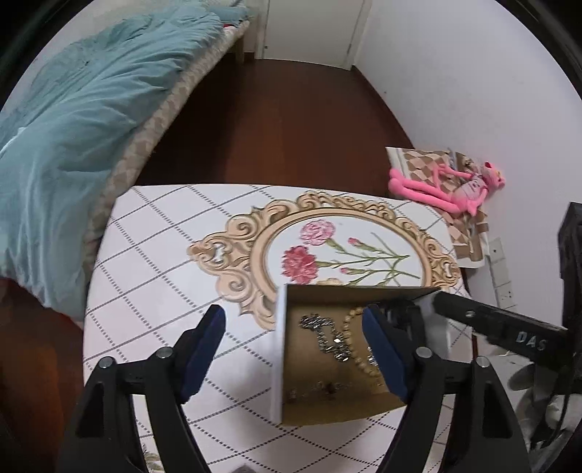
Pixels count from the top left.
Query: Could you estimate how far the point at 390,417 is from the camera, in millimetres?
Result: Approx. 196 millimetres
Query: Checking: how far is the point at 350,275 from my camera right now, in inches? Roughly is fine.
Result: Approx. 11 inches
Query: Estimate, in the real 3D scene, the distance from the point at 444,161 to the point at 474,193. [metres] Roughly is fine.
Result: Approx. 0.22 metres
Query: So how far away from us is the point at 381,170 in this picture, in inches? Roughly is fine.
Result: Approx. 41 inches
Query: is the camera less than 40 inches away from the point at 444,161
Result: Yes
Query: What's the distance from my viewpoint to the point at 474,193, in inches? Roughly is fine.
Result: Approx. 23 inches
